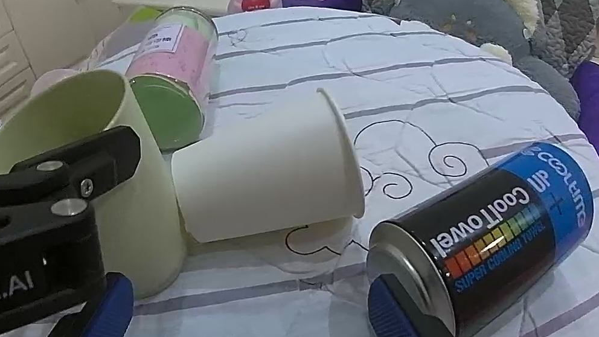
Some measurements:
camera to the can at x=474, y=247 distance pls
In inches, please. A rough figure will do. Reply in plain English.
The can at x=474, y=247 sits 5 inches from the camera.
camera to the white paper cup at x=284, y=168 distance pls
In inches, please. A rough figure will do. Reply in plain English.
The white paper cup at x=284, y=168 sits 7 inches from the camera.
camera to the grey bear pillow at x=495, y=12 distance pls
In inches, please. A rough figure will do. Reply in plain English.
The grey bear pillow at x=495, y=12 sits 24 inches from the camera.
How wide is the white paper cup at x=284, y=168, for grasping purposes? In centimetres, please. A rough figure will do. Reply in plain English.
The width across the white paper cup at x=284, y=168 works out to 6 centimetres.
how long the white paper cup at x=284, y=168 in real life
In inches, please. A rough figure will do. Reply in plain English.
The maximum extent of the white paper cup at x=284, y=168 is roughly 3 inches.
